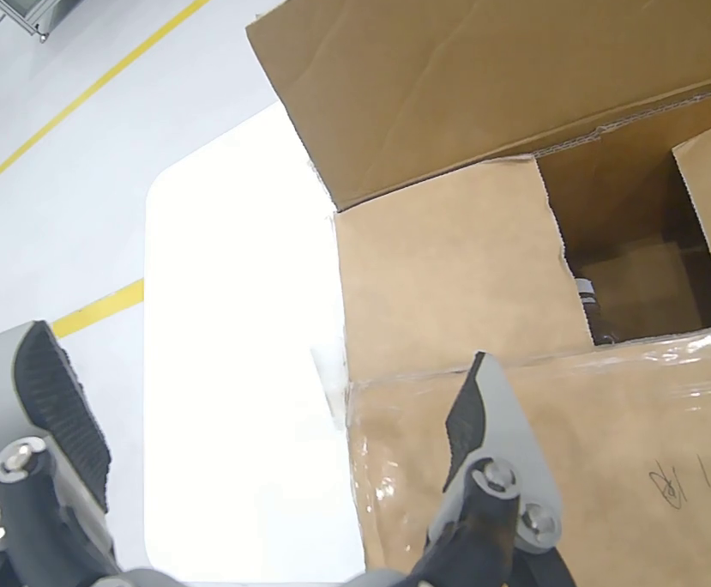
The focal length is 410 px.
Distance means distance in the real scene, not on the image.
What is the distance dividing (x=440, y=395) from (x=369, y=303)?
6.9 cm

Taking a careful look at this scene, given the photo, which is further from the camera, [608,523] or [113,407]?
[113,407]

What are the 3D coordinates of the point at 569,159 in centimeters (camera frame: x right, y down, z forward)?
(12.4, -7.8, 27.4)

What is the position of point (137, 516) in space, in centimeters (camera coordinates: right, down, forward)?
(-65.7, 68.5, 109.1)

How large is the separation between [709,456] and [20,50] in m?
4.366

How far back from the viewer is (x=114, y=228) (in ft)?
5.324

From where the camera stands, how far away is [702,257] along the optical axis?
13.84 inches

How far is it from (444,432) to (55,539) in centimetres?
18.3

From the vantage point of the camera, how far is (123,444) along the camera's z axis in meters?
1.210

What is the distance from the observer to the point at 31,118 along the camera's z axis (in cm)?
235.1

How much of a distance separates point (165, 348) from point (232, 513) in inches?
9.12

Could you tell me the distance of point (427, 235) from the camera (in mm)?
254

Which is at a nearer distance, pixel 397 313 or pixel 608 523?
pixel 608 523

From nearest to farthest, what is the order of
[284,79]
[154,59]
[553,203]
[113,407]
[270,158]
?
1. [284,79]
2. [553,203]
3. [270,158]
4. [113,407]
5. [154,59]

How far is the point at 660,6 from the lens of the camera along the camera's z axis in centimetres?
21.4

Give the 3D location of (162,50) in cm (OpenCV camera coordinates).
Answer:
(-93.8, -121.3, 195.9)

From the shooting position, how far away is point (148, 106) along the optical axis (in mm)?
1833

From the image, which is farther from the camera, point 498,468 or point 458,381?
point 458,381

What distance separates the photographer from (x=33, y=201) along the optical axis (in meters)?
1.992

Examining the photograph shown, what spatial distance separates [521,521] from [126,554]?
1425 millimetres

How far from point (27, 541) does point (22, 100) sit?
11.871 ft

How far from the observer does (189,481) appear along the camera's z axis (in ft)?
1.400

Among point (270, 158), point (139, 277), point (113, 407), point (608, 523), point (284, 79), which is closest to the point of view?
point (608, 523)
